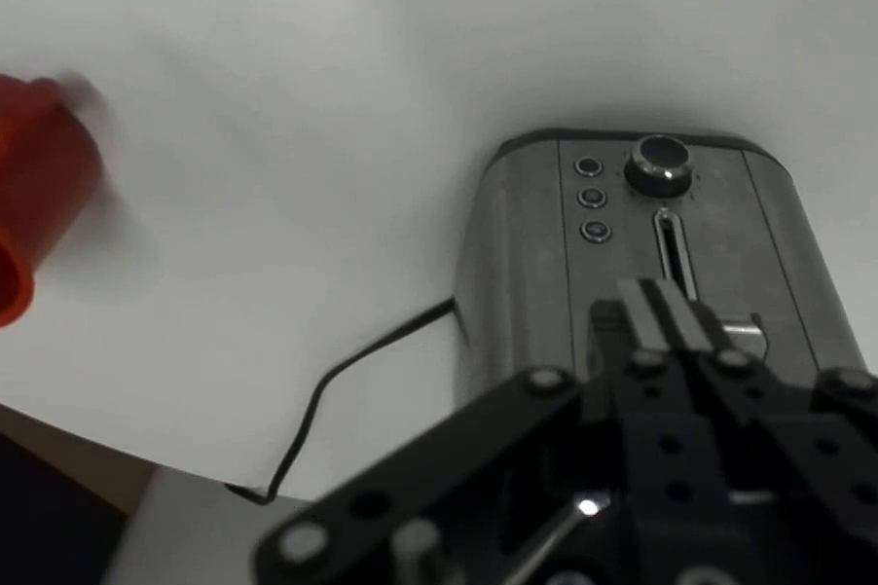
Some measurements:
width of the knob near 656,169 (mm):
26
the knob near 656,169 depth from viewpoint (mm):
285
